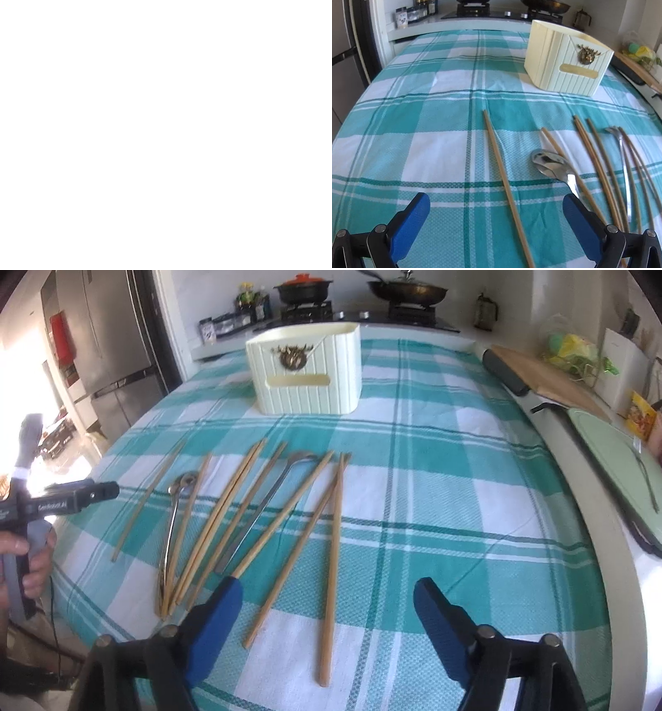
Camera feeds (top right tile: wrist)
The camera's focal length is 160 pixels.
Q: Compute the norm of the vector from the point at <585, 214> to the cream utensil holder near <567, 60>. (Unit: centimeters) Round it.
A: Looks like 27 cm.
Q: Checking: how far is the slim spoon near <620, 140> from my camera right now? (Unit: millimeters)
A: About 238 mm from the camera.
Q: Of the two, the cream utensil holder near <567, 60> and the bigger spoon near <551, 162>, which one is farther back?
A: Probably the cream utensil holder.
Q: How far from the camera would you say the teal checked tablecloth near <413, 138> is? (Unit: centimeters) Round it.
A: Roughly 20 cm from the viewpoint.
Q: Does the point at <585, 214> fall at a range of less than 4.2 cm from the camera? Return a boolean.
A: False
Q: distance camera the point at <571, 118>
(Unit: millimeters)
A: The point at <571, 118> sits about 255 mm away.
